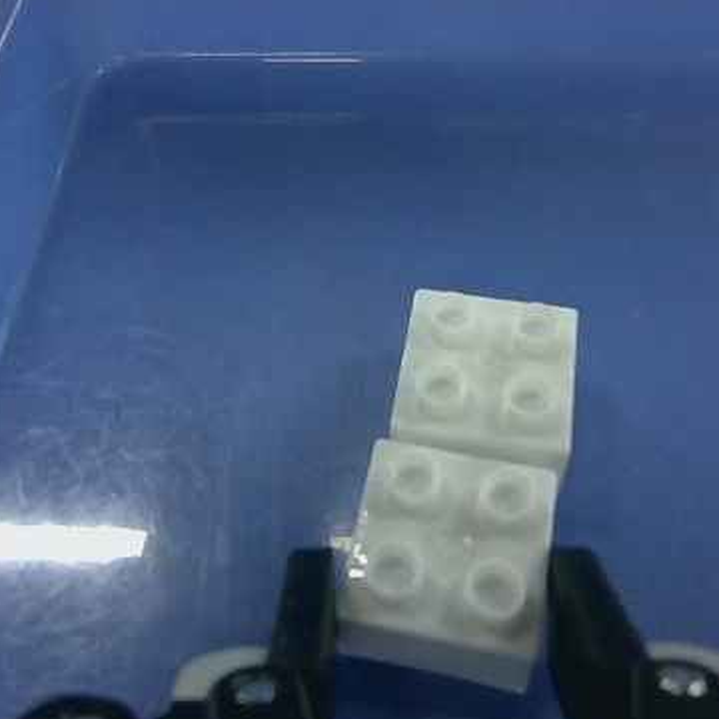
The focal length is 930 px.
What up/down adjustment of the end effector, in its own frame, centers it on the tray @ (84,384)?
up: 1 in

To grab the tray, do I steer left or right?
left

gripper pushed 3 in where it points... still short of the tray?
no

